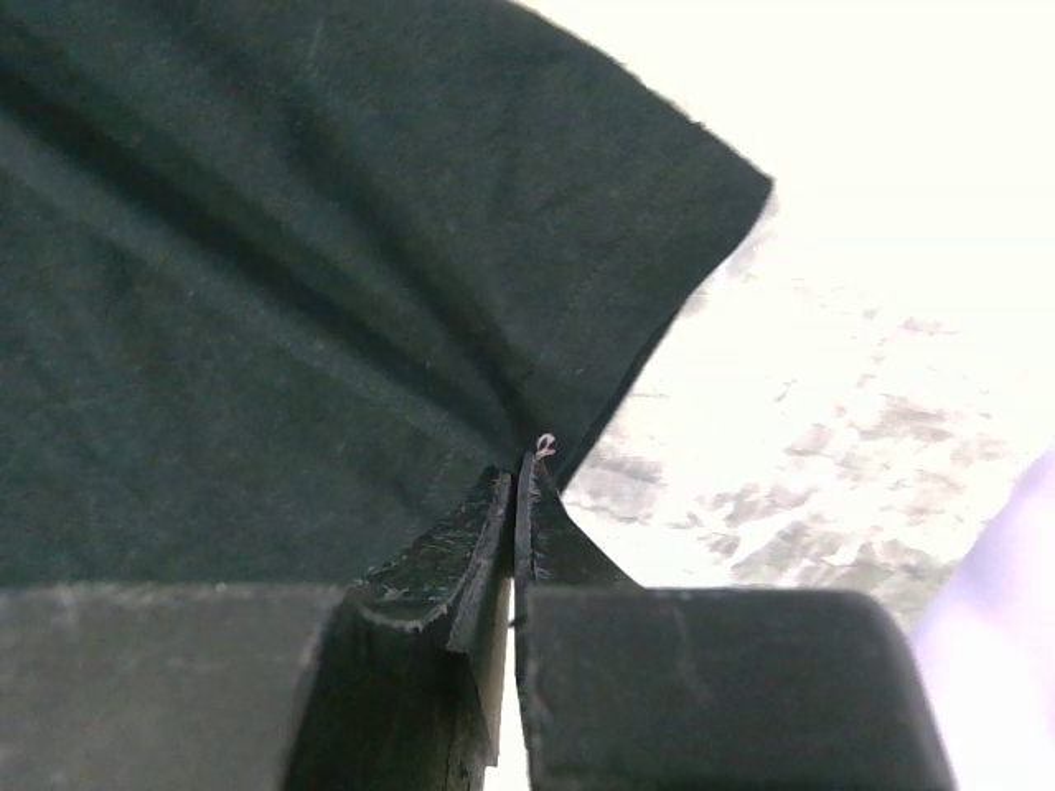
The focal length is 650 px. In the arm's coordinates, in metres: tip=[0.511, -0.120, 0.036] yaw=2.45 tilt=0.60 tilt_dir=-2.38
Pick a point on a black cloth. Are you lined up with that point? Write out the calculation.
Black cloth: at (335, 248)
Spot straight below the gripper: (515, 445)
Offset right in the picture ~ -0.041 m
Offset up in the picture ~ 0.050 m
Picture right, in the arm's axes = (cos(yaw), sin(yaw)) = (cos(2.45), sin(2.45)) = (-0.770, 0.638)
Picture up, in the arm's axes = (-sin(yaw), cos(yaw)) = (-0.638, -0.770)
Move = offset right * picture right + offset up * picture up = -0.041 * (-0.770, 0.638) + 0.050 * (-0.638, -0.770) = (0.000, -0.065) m
Goal = tip + move = (0.511, -0.120) + (0.000, -0.065) = (0.511, -0.185) m
Distance to move = sqrt(0.000**2 + (-0.065)**2) = 0.065 m
Lined up (within 0.02 m)? 0.065 >= 0.02, so no
